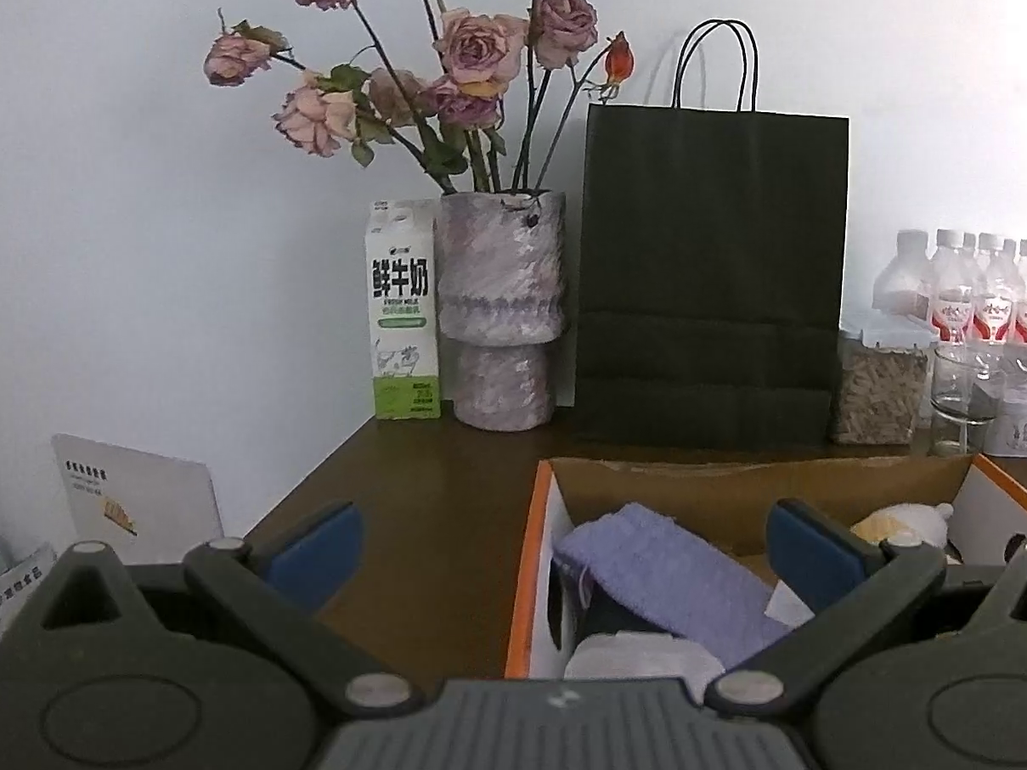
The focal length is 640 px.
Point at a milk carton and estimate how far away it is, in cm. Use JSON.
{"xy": [403, 329], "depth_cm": 65.0}
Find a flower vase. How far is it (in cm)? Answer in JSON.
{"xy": [502, 314], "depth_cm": 60.7}
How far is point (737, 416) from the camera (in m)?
0.604
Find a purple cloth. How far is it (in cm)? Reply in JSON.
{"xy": [639, 556], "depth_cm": 35.3}
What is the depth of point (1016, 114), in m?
0.584
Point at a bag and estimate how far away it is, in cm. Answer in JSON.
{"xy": [714, 218], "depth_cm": 57.1}
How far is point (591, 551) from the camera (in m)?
0.346
